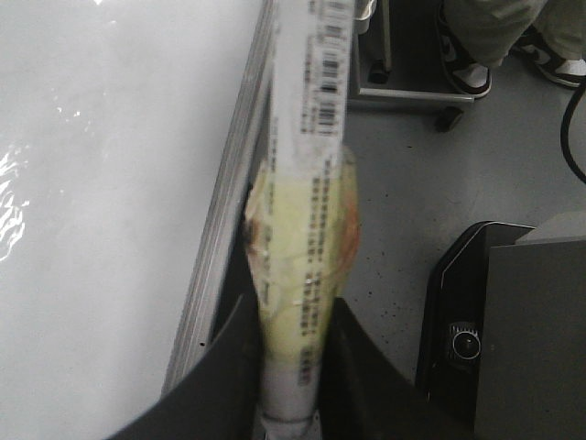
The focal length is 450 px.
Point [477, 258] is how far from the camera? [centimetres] The camera is 90.5 cm from point [477, 258].
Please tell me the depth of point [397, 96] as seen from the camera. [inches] 45.3 in or so.
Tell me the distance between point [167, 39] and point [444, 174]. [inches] Roughly 37.9 in in a straight line.
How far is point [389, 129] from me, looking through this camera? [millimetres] I'd estimate 1175 mm.
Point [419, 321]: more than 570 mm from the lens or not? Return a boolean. True
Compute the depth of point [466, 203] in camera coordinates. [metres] About 1.087 m from the camera.
